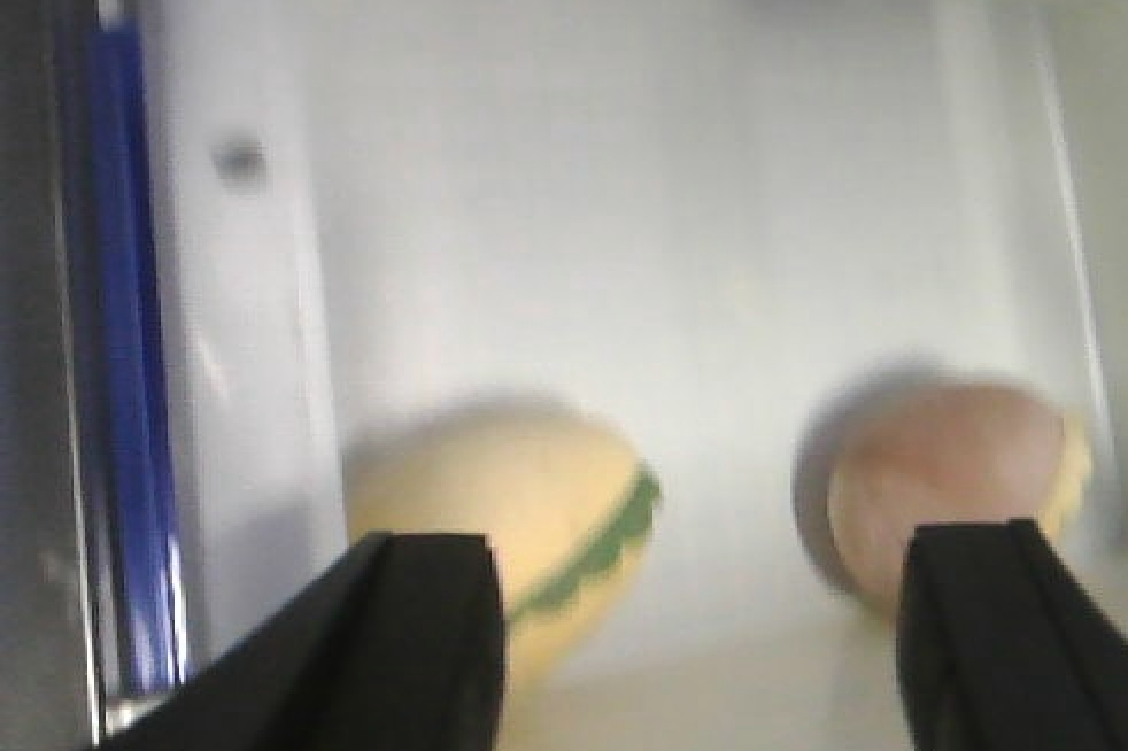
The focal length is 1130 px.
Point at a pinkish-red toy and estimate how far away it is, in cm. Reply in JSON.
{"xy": [943, 488], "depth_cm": 38.4}
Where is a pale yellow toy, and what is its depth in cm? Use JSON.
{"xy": [518, 527], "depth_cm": 31.5}
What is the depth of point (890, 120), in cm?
46.5
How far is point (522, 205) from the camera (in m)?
0.39
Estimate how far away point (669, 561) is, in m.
0.40
